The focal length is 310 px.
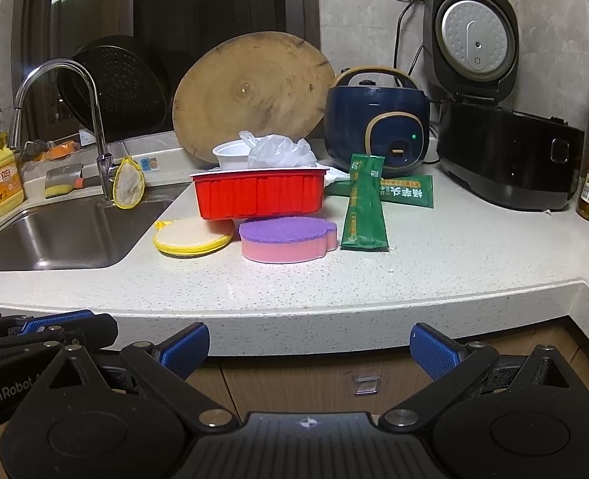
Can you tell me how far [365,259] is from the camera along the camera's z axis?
34.4cm

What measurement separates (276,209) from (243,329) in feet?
0.50

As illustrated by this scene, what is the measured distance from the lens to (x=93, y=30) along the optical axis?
0.68 metres

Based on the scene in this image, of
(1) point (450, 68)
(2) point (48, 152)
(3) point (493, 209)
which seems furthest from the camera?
(2) point (48, 152)

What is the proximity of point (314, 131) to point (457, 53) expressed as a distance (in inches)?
15.56

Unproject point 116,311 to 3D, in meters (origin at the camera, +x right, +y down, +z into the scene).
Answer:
(-0.180, 0.071, 0.276)

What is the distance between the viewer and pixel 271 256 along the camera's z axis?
343 millimetres

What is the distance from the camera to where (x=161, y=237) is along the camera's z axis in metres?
0.39

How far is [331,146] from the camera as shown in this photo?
0.61m

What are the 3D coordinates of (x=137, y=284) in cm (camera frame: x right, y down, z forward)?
(-17.7, 4.9, 32.2)

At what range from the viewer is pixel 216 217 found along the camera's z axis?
1.199ft

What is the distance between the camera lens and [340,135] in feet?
1.87

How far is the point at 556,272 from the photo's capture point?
0.29m

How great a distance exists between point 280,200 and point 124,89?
0.65 m

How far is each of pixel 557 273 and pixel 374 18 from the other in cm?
68.8

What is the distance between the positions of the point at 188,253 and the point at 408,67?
2.207 feet

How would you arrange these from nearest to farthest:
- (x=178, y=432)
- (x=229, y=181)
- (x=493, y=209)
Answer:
(x=178, y=432), (x=229, y=181), (x=493, y=209)

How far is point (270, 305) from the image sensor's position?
285mm

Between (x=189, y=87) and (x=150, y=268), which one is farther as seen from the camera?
(x=189, y=87)

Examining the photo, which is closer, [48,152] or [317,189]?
[317,189]

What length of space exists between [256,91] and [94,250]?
483 mm

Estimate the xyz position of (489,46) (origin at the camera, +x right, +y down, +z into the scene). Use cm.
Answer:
(46.3, -47.4, 55.0)

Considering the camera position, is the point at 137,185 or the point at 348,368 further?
the point at 137,185
